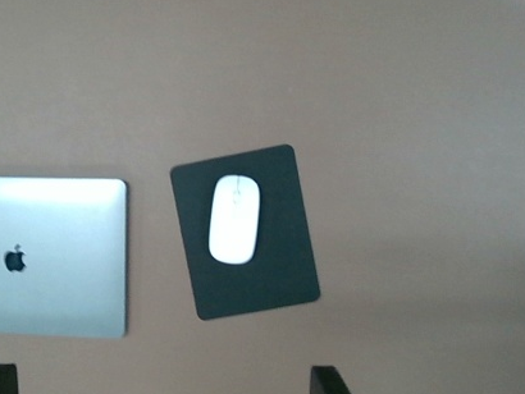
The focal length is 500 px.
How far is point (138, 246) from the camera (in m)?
0.660
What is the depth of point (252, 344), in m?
0.654
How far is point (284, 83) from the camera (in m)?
0.638
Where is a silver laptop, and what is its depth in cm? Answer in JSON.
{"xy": [16, 255], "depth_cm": 66.4}
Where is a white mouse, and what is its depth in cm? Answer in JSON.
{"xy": [234, 210], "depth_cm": 62.3}
